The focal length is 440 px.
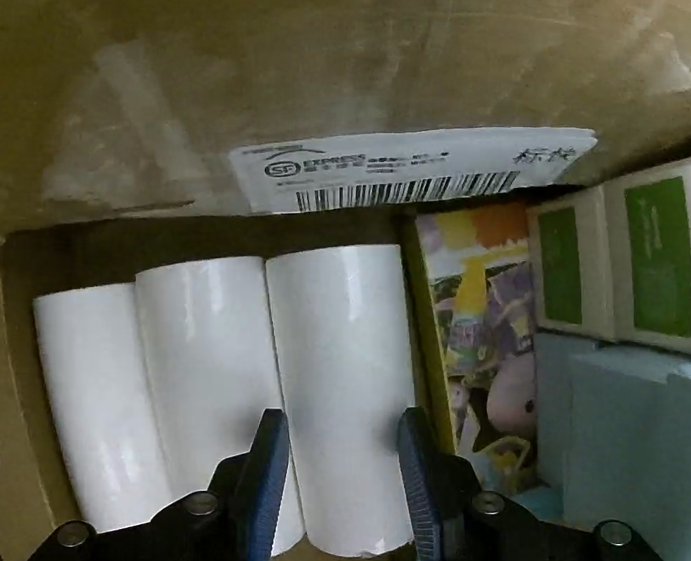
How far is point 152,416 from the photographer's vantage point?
13.1 centimetres

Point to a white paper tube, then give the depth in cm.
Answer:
(337, 338), 12.3 cm

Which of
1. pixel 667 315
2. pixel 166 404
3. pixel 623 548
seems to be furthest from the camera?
pixel 166 404

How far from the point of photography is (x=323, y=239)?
153mm

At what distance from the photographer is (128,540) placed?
6.7 cm

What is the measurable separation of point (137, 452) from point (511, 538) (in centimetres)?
11.9

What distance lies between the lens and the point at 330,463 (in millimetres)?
125

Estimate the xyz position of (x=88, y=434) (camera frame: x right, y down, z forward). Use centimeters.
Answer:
(-8.5, 5.0, 12.0)

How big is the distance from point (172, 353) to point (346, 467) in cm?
6.3

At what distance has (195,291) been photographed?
120mm

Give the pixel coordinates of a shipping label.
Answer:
(408, 168)

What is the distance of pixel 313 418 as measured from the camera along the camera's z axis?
12.5 cm

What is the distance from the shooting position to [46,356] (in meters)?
0.121

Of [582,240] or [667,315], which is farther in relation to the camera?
[582,240]

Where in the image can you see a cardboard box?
(266, 5)

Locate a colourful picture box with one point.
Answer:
(479, 324)

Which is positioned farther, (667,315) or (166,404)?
(166,404)

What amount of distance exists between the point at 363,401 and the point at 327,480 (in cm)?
2.9

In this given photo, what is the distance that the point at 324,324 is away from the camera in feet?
0.405

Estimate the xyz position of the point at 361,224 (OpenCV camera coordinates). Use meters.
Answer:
(0.006, -0.020, 0.154)

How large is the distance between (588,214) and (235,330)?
0.116 meters
